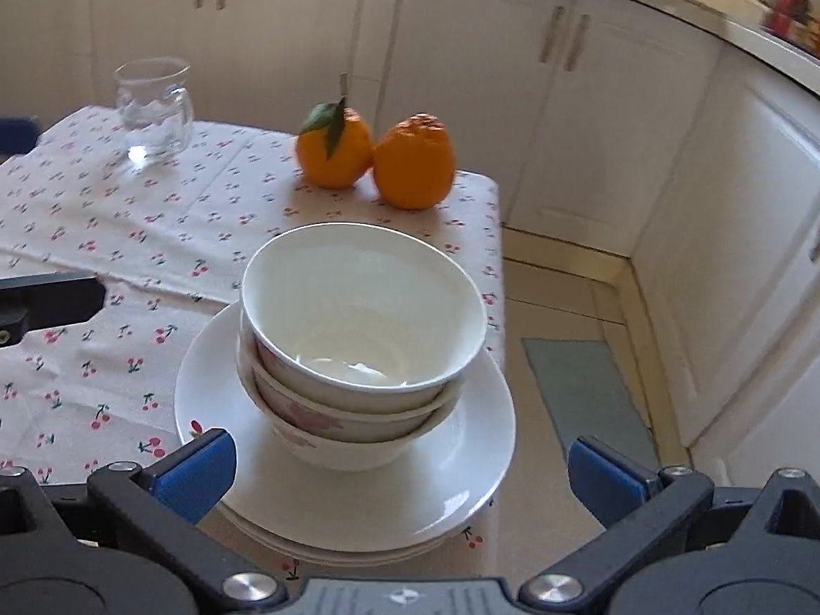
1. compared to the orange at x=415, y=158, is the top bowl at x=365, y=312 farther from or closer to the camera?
closer
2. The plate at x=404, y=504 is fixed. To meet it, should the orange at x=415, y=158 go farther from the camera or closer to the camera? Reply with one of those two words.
closer
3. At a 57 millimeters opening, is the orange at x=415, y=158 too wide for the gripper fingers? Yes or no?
Yes
